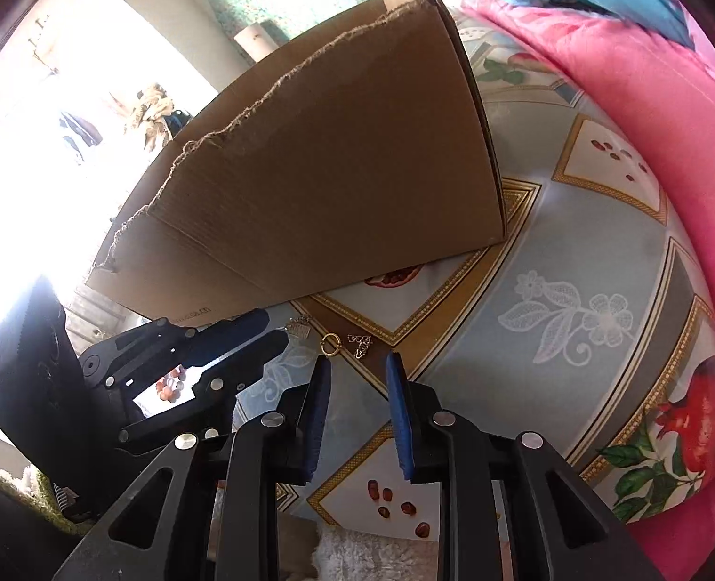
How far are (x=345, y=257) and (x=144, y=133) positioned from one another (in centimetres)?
206.9

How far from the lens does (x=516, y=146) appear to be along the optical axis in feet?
0.379

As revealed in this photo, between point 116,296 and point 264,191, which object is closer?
point 264,191

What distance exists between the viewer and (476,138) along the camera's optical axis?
67 mm

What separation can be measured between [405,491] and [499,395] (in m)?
0.044

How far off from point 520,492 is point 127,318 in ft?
8.293

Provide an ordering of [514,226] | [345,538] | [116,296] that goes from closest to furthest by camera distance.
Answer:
[345,538] < [514,226] < [116,296]

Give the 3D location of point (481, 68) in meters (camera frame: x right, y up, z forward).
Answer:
(0.095, 0.172, 0.159)

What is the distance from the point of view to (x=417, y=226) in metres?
0.101

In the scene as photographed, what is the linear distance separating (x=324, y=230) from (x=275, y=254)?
0.088 feet

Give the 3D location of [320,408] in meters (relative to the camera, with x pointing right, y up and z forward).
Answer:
(-0.013, -0.040, 0.091)

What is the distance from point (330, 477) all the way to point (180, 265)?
4.58 inches

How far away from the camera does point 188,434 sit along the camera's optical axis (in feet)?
0.220

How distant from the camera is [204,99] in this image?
133.1cm

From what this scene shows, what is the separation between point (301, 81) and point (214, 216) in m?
0.060

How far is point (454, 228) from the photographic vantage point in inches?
3.94

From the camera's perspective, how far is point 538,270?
89mm

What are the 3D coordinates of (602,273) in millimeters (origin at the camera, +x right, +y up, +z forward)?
(83, 6, 73)

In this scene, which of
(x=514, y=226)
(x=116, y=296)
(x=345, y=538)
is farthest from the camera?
(x=116, y=296)

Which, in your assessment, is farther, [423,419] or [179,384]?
[179,384]

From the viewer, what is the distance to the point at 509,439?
0.223 feet

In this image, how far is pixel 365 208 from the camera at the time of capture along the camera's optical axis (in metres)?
0.094

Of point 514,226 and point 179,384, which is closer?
point 514,226
